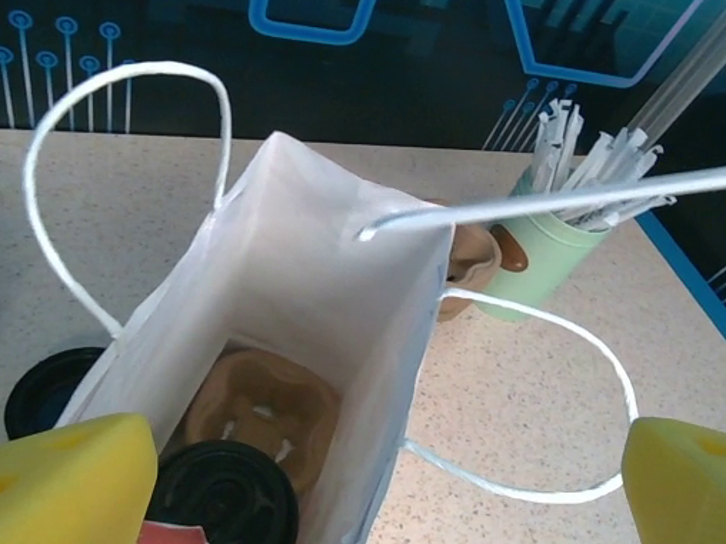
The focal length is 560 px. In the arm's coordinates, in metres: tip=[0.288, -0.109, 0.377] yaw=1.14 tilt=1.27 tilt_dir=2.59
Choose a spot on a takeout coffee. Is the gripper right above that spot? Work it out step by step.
Takeout coffee: pixel (220, 510)
Spot straight below the gripper: below the picture
Error right in the picture: about -0.004 m
Error up in the picture: about 0.063 m
Picture right, in the arm's axes = (cos(yaw), sin(yaw)) = (cos(1.14), sin(1.14)) = (0.418, 0.909)
Picture up, in the arm's axes = (-sin(yaw), cos(yaw)) = (-0.909, 0.418)
Move = error right * picture right + error up * picture up = -0.004 * (0.418, 0.909) + 0.063 * (-0.909, 0.418) = (-0.059, 0.023) m
Goal = tip + move = (0.288, -0.109) + (-0.059, 0.023) = (0.229, -0.086) m
Distance to move = sqrt((-0.059)^2 + 0.023^2) = 0.063 m
Lined up (within 0.02 m)? 0.063 >= 0.02, so no
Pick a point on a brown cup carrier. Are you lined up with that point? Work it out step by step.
Brown cup carrier: pixel (266, 409)
Spot straight below the gripper: below the picture
Error right in the picture: about 0.026 m
Error up in the picture: about 0.180 m
Picture right, in the arm's axes = (cos(yaw), sin(yaw)) = (cos(1.14), sin(1.14)) = (0.418, 0.909)
Picture up, in the arm's axes = (-sin(yaw), cos(yaw)) = (-0.909, 0.418)
Move = error right * picture right + error up * picture up = 0.026 * (0.418, 0.909) + 0.180 * (-0.909, 0.418) = (-0.153, 0.099) m
Goal = tip + move = (0.288, -0.109) + (-0.153, 0.099) = (0.135, -0.010) m
Distance to move = sqrt((-0.153)^2 + 0.099^2) = 0.182 m
Lined up (within 0.02 m)? 0.182 >= 0.02, so no
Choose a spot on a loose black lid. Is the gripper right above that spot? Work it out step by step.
Loose black lid: pixel (49, 387)
Spot straight below the gripper: below the picture
Error right in the picture: about -0.129 m
Error up in the picture: about 0.151 m
Picture right, in the arm's axes = (cos(yaw), sin(yaw)) = (cos(1.14), sin(1.14)) = (0.418, 0.909)
Picture up, in the arm's axes = (-sin(yaw), cos(yaw)) = (-0.909, 0.418)
Move = error right * picture right + error up * picture up = -0.129 * (0.418, 0.909) + 0.151 * (-0.909, 0.418) = (-0.191, -0.054) m
Goal = tip + move = (0.288, -0.109) + (-0.191, -0.054) = (0.097, -0.163) m
Distance to move = sqrt((-0.191)^2 + (-0.054)^2) = 0.198 m
Lined up (within 0.02 m)? 0.198 >= 0.02, so no
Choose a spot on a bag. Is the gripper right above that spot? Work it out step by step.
Bag: pixel (297, 273)
Spot straight below the gripper: below the picture
Error right in the picture: about 0.012 m
Error up in the picture: about 0.204 m
Picture right, in the arm's axes = (cos(yaw), sin(yaw)) = (cos(1.14), sin(1.14)) = (0.418, 0.909)
Picture up, in the arm's axes = (-sin(yaw), cos(yaw)) = (-0.909, 0.418)
Move = error right * picture right + error up * picture up = 0.012 * (0.418, 0.909) + 0.204 * (-0.909, 0.418) = (-0.180, 0.096) m
Goal = tip + move = (0.288, -0.109) + (-0.180, 0.096) = (0.108, -0.013) m
Distance to move = sqrt((-0.180)^2 + 0.096^2) = 0.204 m
Lined up (within 0.02 m)? 0.204 >= 0.02, so no
